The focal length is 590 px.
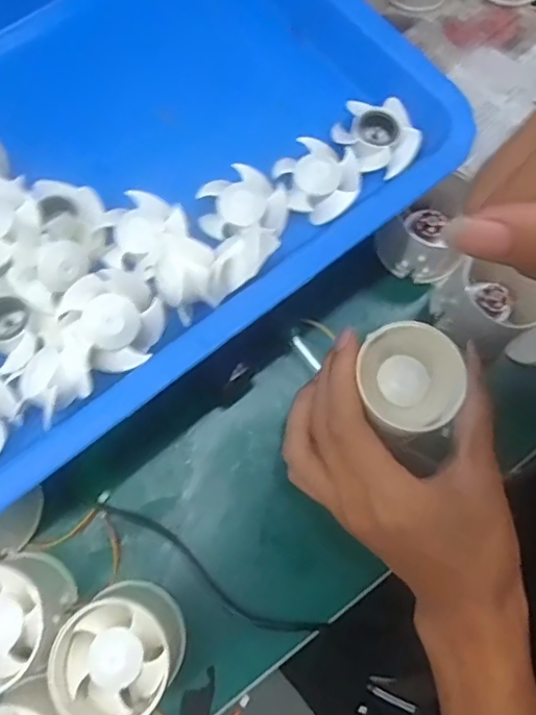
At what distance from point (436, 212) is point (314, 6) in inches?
5.40

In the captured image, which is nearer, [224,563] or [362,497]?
[362,497]

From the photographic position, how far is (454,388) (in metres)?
0.282

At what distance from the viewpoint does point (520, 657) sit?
11.49 inches

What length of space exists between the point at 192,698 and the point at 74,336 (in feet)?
0.631

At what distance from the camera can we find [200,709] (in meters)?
0.313

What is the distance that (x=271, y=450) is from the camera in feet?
1.126

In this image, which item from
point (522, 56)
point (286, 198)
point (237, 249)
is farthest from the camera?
point (522, 56)

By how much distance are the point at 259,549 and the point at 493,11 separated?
41.1 centimetres

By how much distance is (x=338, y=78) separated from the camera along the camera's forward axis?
0.329 metres

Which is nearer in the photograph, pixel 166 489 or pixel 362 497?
pixel 362 497

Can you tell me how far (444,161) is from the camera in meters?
0.286

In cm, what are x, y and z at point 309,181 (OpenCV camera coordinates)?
(2.1, -8.9, 29.3)

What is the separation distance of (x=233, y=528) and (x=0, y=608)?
0.118m

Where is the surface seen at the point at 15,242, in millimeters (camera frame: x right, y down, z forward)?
(-115, -52, 262)

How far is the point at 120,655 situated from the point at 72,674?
0.077 feet

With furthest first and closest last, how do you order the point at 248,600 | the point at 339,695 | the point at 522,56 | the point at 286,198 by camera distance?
the point at 339,695
the point at 522,56
the point at 248,600
the point at 286,198

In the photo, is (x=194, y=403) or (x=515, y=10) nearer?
(x=194, y=403)

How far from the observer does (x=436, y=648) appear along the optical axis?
313 millimetres

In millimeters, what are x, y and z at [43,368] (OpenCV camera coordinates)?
(-97, 4, 255)

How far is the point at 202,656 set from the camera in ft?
1.044

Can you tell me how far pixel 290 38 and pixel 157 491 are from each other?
0.903 ft

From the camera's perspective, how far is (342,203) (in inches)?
11.64
